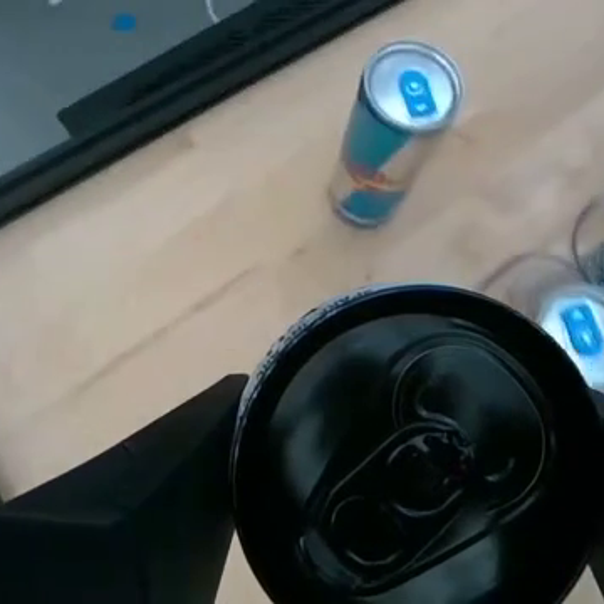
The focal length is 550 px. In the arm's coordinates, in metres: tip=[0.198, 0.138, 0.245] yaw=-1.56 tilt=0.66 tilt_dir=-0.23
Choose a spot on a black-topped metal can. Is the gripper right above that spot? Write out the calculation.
Black-topped metal can: at (405, 453)
Spot straight below the gripper: (405, 402)
Offset right in the picture ≈ -0.008 m
Offset up in the picture ≈ -0.011 m
Picture right, in the arm's axes = (cos(yaw), sin(yaw)) = (cos(-1.56), sin(-1.56)) = (0.011, -1.000)
Picture up, in the arm's axes = (-sin(yaw), cos(yaw)) = (1.000, 0.011)
Move = offset right × picture right + offset up × picture up = -0.008 × (0.011, -1.000) + (-0.011) × (1.000, 0.011) = (-0.011, 0.008) m
Target = tip + move = (0.198, 0.138) + (-0.011, 0.008) = (0.187, 0.146) m
Distance to move = √((-0.011)² + 0.008²) = 0.014 m
Lined up (within 0.02 m)? 0.014 < 0.02, so yes
